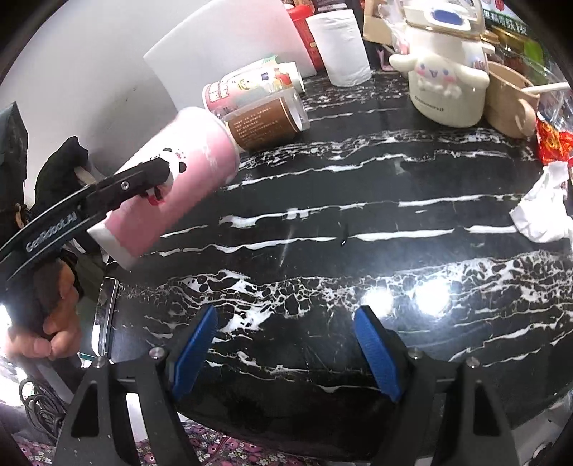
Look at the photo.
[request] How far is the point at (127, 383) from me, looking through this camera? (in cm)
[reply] It's roughly 5.7 cm from the lens.
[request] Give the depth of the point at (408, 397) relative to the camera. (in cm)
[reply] Looks like 5.1 cm.
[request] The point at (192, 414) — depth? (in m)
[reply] Looks like 0.160 m.
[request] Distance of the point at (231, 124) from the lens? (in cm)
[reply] It's roughly 23.8 cm from the lens.
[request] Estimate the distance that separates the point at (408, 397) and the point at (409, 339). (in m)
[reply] Best guess: 0.089 m.
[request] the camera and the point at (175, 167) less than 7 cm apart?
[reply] no
